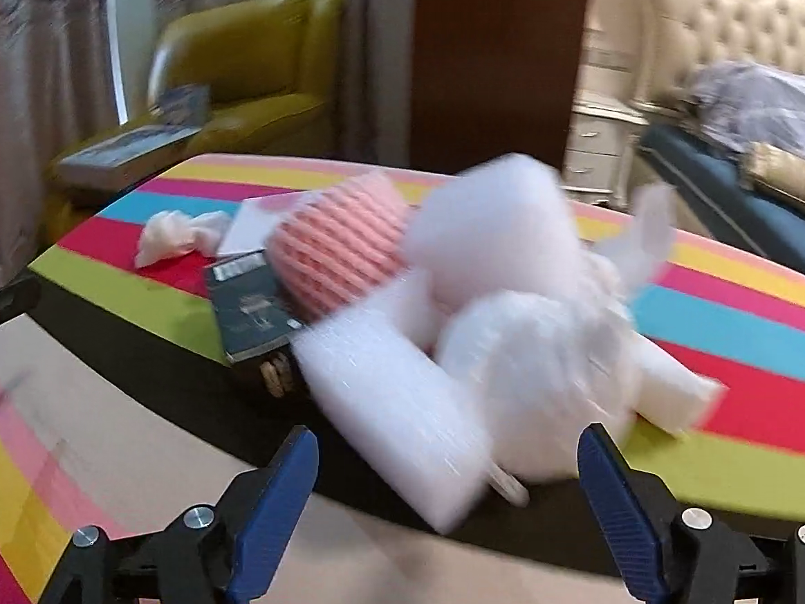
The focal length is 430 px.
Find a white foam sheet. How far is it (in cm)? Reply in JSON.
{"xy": [411, 422], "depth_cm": 13.2}
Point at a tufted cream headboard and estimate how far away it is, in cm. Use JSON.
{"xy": [696, 19], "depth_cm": 120.8}
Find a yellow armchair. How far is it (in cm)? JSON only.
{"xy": [265, 57], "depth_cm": 117.4}
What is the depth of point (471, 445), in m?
0.130
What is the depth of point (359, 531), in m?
0.151
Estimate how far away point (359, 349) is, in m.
0.151
